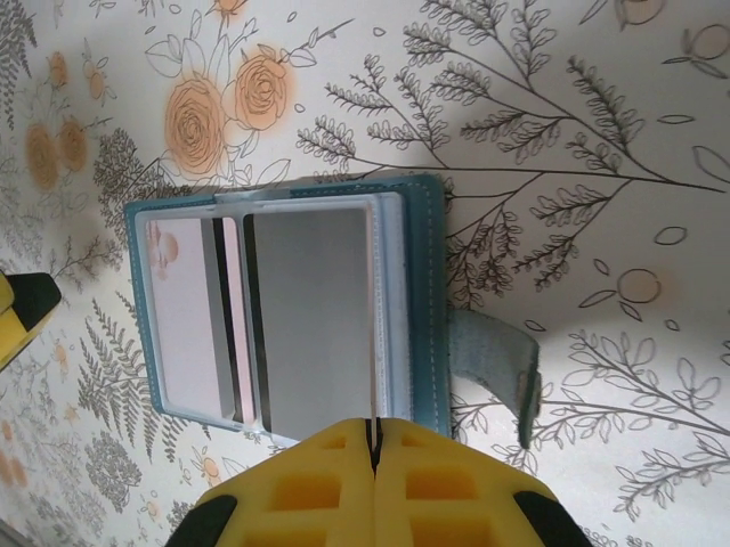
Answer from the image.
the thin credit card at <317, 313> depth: 15 cm
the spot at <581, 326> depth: 12 cm
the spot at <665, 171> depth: 10 cm
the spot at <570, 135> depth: 11 cm
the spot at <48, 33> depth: 24 cm
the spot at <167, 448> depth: 25 cm
